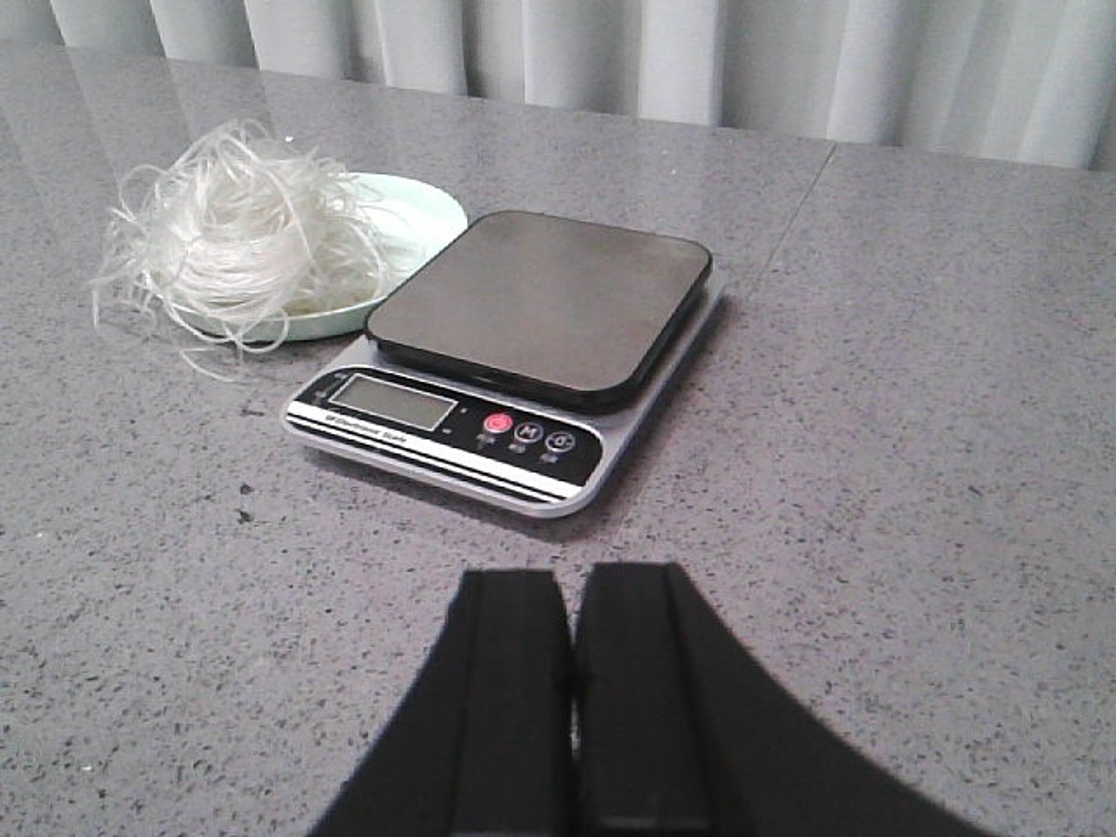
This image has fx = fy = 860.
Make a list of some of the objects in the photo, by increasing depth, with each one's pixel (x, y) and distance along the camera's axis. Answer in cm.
digital kitchen scale: [515, 370], 36.9 cm
white noodle bundle: [244, 234], 43.6 cm
white plate: [415, 220], 54.7 cm

